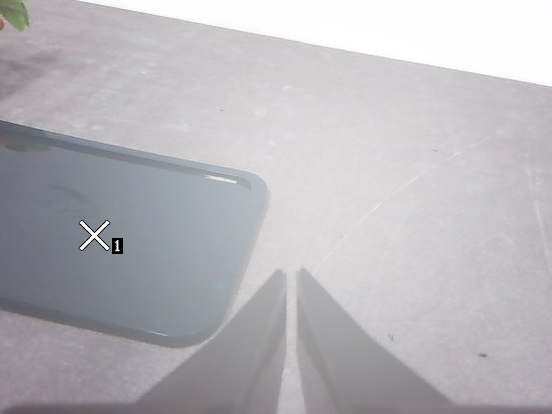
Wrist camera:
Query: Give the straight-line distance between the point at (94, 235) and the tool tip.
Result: approx 20.7 cm
